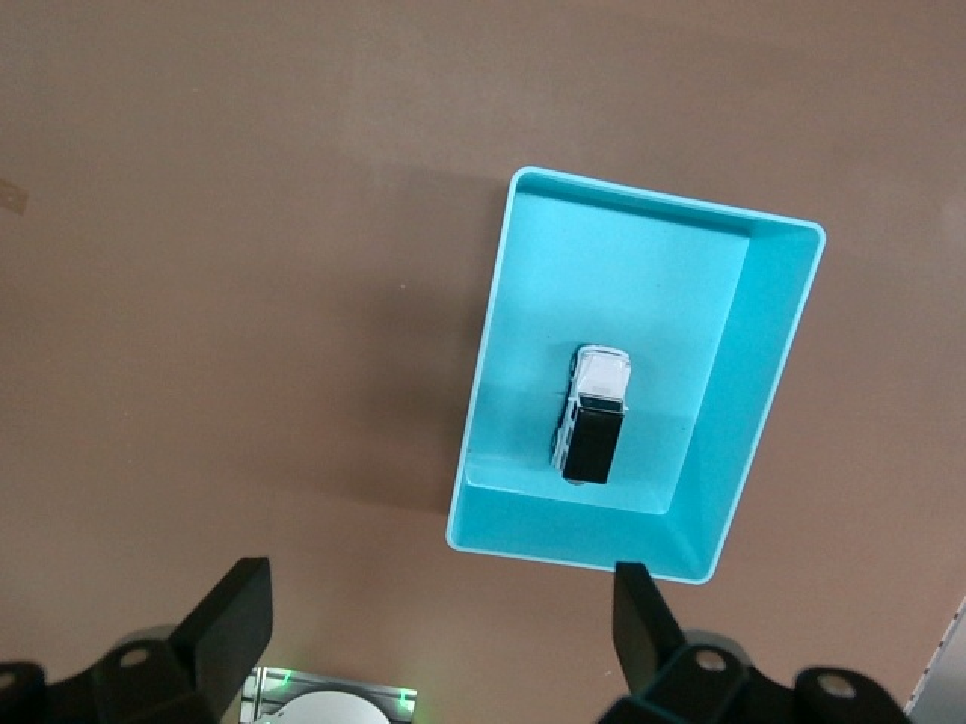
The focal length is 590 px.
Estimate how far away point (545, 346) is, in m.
0.559
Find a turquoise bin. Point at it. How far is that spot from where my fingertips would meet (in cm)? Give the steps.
Where the fingertips would meet: at (448, 576), depth: about 16.4 cm
Turquoise bin: at (692, 285), depth: about 54.3 cm
Ahead = object depth - fingertip depth = 54.3 - 16.4 = 37.9 cm
Right of the fingertips: about 20.2 cm
Down from the fingertips: about -13.3 cm
Distance = sqrt(ahead^2 + right^2 + down^2) = sqrt(37.9^2 + 20.2^2 + (-13.3)^2) = 45.0 cm
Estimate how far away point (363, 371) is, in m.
0.563
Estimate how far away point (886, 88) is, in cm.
49.7
